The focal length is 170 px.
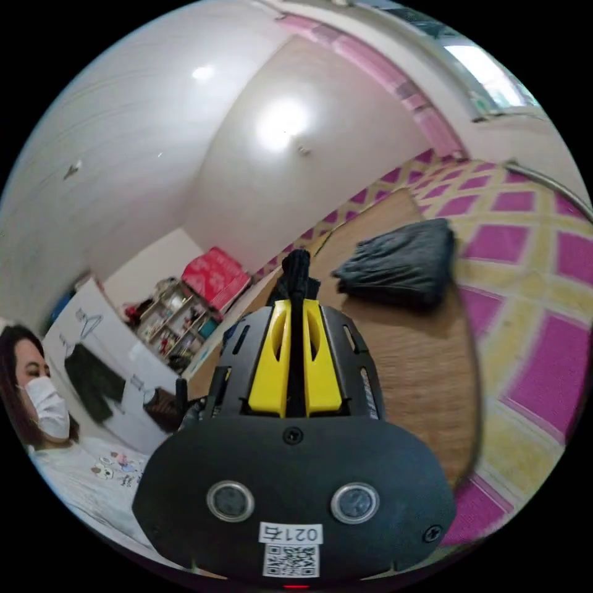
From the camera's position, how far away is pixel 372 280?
0.423m

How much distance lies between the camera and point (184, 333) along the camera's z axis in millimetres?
2541

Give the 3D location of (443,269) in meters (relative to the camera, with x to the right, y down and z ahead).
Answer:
(0.286, -0.064, 0.267)

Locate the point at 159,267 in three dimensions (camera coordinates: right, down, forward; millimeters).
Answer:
(-2571, -643, 2616)

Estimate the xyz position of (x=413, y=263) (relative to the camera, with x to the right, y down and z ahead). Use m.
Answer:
(0.263, -0.086, 0.338)

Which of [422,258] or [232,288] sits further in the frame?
[232,288]

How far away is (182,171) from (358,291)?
2.951m

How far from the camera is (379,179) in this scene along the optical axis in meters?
1.306

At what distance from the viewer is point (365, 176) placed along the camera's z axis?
1.359 metres

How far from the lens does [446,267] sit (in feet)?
0.880

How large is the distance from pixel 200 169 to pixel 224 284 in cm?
197.1

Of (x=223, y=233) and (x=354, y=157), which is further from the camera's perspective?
(x=223, y=233)

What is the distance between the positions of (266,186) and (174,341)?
275.2 cm

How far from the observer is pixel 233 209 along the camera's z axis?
229.6 centimetres

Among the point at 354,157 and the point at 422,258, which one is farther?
the point at 354,157

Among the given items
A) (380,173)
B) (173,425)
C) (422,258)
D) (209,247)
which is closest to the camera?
(422,258)

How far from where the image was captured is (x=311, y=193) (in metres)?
1.734

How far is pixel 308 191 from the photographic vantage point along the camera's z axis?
1729mm

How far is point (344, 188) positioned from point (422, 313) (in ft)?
5.668

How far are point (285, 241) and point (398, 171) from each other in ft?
5.368

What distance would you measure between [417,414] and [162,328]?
3.295m

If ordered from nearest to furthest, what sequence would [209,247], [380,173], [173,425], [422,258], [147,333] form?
[422,258], [380,173], [173,425], [147,333], [209,247]

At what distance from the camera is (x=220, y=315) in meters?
2.745
